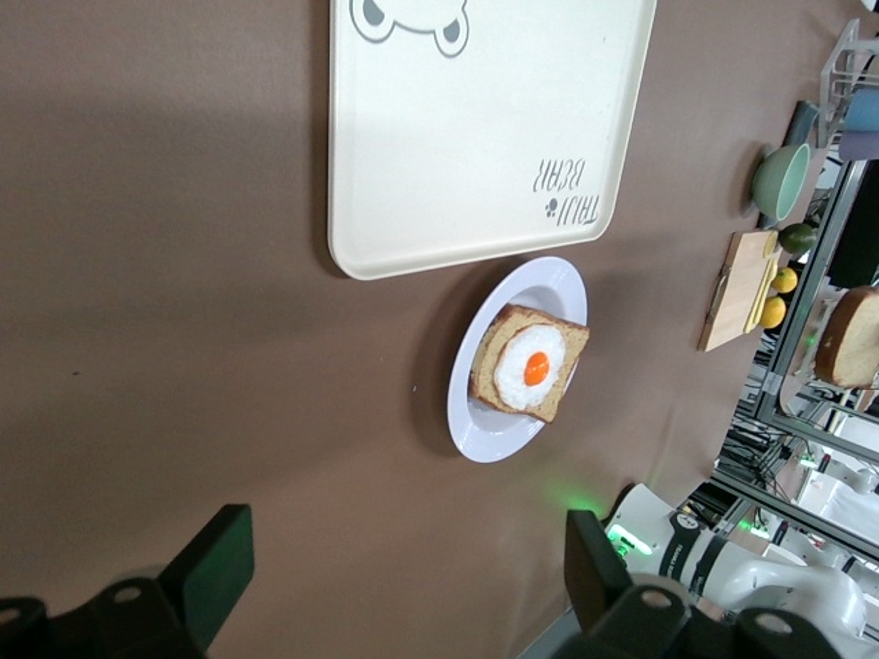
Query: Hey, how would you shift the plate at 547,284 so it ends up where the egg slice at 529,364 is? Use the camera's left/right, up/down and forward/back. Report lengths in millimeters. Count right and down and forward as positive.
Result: [-18, 79, 1]
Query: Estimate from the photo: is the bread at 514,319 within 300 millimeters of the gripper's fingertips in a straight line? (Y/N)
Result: N.
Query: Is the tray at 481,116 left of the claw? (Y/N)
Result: N.
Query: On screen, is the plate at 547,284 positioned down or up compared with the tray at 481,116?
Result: down
